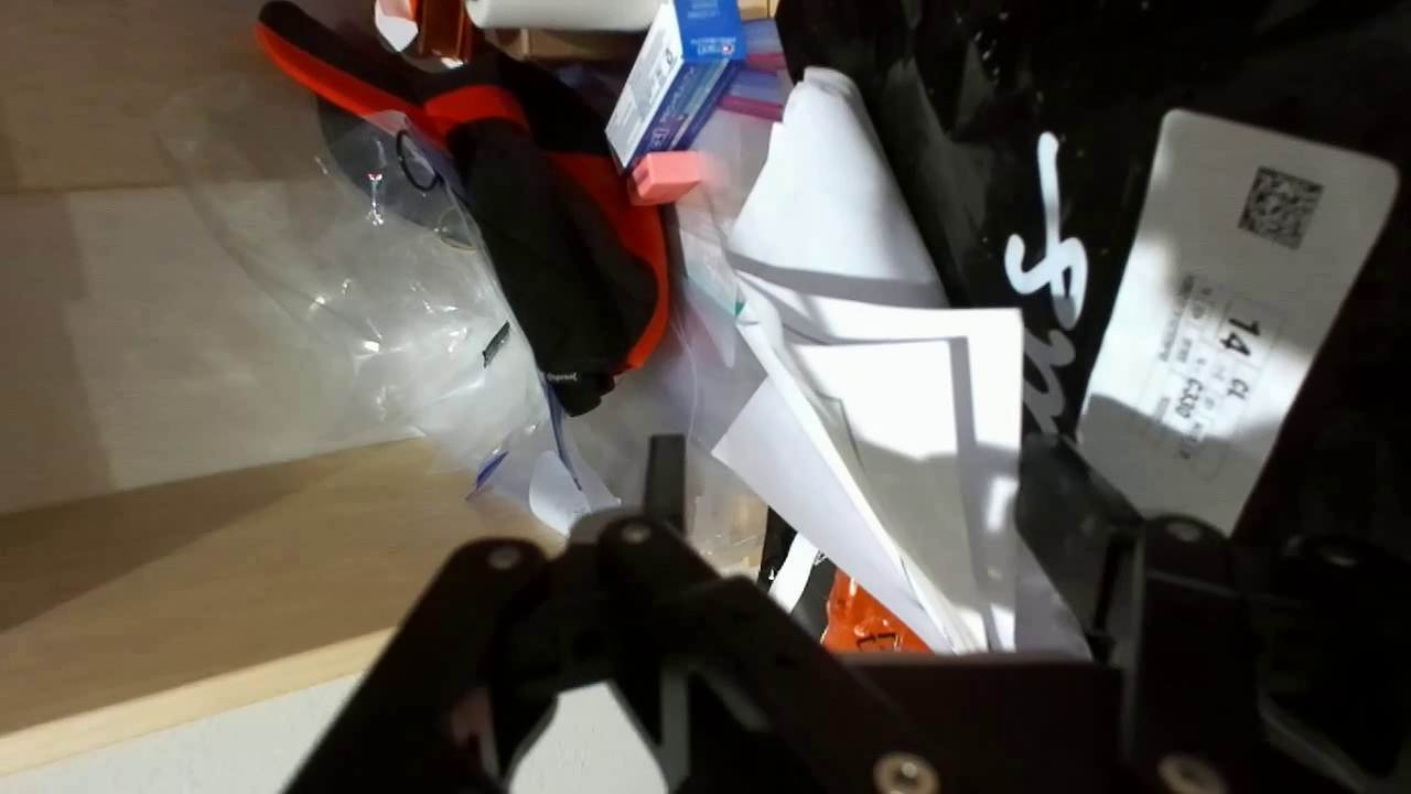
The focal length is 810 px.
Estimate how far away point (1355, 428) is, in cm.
15.3
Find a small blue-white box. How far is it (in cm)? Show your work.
Position in the image: (688, 64)
Opposite edges: (635, 62), (716, 103)
Size in pixels = sqrt((716 - 635)^2 + (103 - 62)^2) = 91 px
Actual size ≈ 4.1 cm
Distance from the camera = focal length * actual size / size in pixels = 810 * 4.1 / 91 = 36.5 cm
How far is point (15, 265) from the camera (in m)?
0.469
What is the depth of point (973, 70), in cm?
21.7
